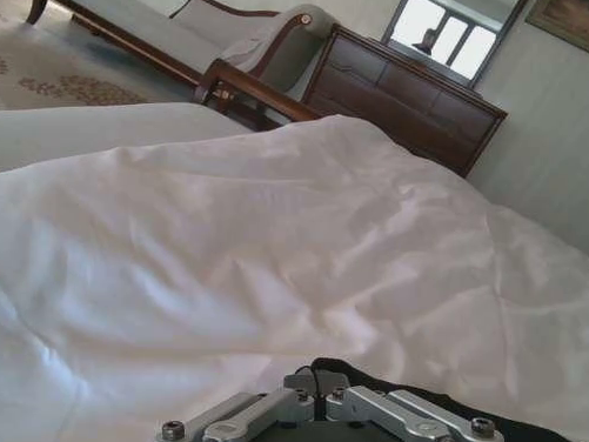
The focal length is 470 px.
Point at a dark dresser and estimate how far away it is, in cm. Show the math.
Location: (435, 116)
Edge pixels: (317, 63), (488, 139)
Size in pixels = √((488 - 317)² + (139 - 63)²) = 187 px
True size ≈ 111.6 cm
Distance = focal length · true size / size in pixels = 470 · 111.6 / 187 = 280.5 cm
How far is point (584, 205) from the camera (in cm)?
305.3
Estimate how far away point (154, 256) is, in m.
0.341
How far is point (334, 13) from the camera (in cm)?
311.3
